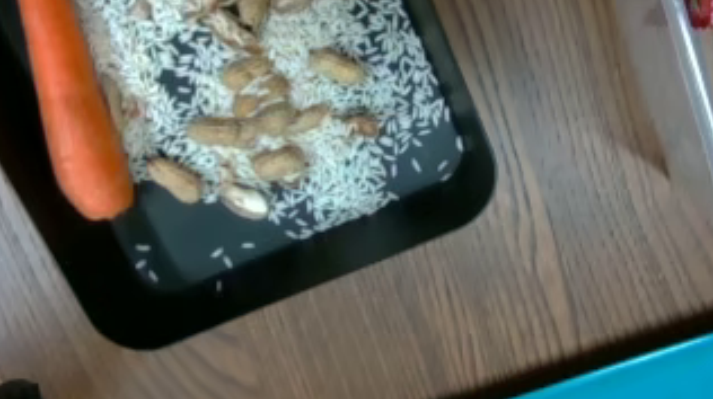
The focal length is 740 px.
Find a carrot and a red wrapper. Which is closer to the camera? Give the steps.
Carrot: pixel (86, 149), depth ≈ 30.9 cm
Red wrapper: pixel (707, 1), depth ≈ 27.9 cm
Comparison: 27.9 < 30.9
Closer to the camera: red wrapper
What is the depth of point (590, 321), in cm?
36.5
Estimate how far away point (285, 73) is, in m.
0.323
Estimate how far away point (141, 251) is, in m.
0.347
